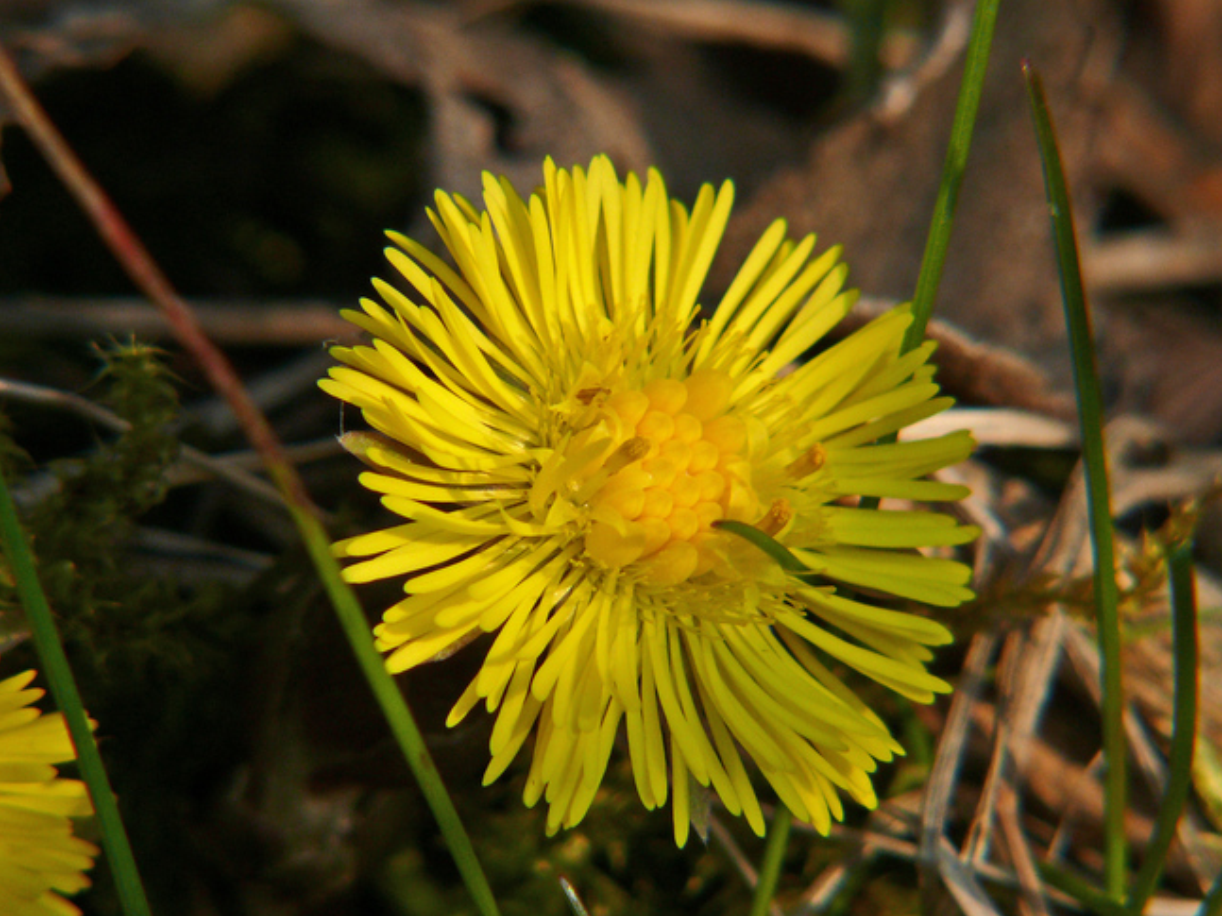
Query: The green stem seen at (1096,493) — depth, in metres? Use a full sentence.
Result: The distance between the lens and the green stem seen at (1096,493) is 0.061 metres.
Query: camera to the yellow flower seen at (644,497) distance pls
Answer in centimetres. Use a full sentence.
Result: The camera sees the yellow flower seen at (644,497) at a depth of 5.7 centimetres.
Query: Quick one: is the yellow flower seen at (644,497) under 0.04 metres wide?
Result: yes
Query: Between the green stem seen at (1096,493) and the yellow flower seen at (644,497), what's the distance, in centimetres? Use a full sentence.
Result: The green stem seen at (1096,493) and the yellow flower seen at (644,497) sit about 1.9 centimetres from each other.
